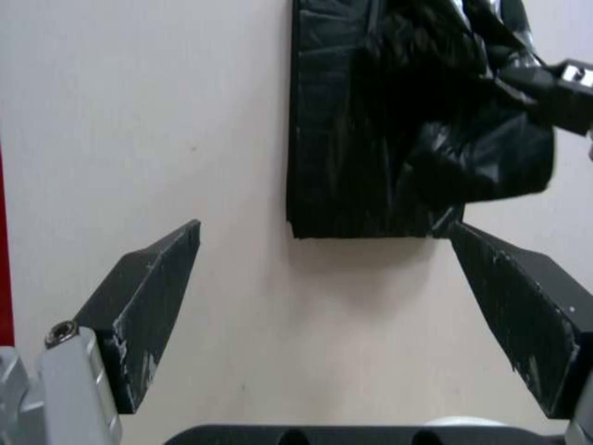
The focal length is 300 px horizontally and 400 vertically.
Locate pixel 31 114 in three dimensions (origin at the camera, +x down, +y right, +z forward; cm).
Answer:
(-12.3, -40.2, 45.1)

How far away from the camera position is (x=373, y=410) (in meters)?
0.61

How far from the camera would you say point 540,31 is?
1.815ft

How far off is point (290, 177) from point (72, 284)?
1.255 ft

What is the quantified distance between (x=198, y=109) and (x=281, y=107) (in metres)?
0.13

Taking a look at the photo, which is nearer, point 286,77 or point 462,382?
point 286,77

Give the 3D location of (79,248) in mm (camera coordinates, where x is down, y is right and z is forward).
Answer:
(32, -354, 485)

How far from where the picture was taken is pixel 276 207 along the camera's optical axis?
52.2 cm

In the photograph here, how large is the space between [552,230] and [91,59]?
87.9cm

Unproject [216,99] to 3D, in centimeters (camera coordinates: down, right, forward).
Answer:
(-14.7, -13.0, 48.2)

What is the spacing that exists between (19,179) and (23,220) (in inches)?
1.89

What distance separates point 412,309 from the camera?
1.955 feet

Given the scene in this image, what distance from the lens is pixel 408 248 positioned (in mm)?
573

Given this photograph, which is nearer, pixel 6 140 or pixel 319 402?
pixel 6 140

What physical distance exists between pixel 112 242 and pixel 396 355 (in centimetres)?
54.4

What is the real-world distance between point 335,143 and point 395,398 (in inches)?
16.61

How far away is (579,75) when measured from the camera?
187 millimetres

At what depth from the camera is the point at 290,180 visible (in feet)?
1.56

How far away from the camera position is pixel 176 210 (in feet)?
1.63

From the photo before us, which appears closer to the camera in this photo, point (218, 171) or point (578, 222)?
point (218, 171)

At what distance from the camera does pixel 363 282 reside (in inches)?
22.46
